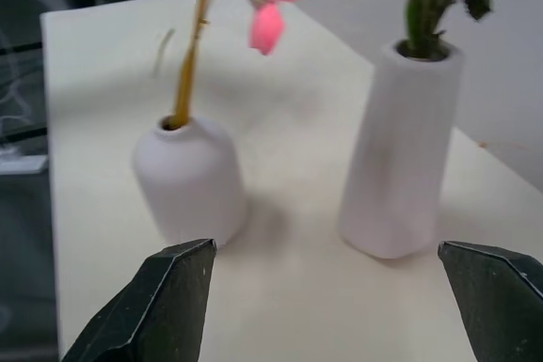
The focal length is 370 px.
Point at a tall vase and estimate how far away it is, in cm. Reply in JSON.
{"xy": [388, 219], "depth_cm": 24.4}
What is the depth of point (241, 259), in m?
0.28
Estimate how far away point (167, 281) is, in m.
0.07
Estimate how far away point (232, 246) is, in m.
0.28
